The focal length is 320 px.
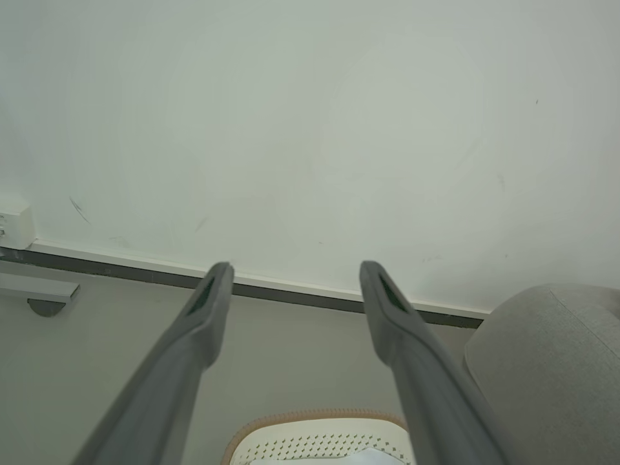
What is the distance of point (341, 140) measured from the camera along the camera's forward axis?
0.654 m

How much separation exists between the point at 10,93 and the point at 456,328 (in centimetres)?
120.9

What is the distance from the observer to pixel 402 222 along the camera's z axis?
766mm

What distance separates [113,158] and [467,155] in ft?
2.428

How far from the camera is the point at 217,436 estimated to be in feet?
1.688

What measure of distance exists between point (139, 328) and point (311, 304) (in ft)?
1.423

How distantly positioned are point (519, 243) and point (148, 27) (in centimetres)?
94.5

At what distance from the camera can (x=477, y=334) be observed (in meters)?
0.674

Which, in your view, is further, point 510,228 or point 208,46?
point 510,228

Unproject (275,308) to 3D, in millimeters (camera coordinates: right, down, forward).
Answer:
(-92, 203, 831)

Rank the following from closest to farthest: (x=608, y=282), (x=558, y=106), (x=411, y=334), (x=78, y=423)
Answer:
(x=411, y=334) → (x=78, y=423) → (x=558, y=106) → (x=608, y=282)

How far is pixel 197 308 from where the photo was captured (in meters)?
0.089

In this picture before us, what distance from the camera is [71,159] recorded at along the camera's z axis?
611 mm

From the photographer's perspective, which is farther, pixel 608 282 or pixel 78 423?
pixel 608 282

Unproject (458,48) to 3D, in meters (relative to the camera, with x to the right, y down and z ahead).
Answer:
(0.269, -0.333, 0.592)

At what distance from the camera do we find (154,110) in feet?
1.922

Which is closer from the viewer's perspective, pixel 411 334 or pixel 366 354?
pixel 411 334

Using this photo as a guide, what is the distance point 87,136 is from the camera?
0.594 meters

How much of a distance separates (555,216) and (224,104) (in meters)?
0.814

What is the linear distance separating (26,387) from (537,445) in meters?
0.850

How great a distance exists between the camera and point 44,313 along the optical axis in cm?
60.2

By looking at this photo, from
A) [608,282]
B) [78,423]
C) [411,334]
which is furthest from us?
[608,282]

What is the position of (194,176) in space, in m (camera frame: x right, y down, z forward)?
(-0.245, -0.119, 0.659)
